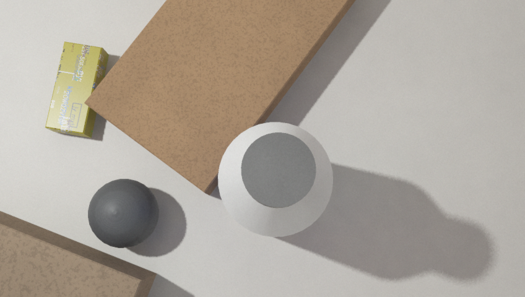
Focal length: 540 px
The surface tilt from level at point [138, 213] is 37 degrees.
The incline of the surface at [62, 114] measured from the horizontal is 0 degrees.
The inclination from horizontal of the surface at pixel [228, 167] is 63 degrees.
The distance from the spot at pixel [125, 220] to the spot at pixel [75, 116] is 8 centimetres.
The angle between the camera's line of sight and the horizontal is 82 degrees.
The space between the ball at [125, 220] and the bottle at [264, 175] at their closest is 4 centimetres.
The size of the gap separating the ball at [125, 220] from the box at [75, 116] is 4 centimetres.
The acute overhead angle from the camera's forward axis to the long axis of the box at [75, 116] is 8 degrees.
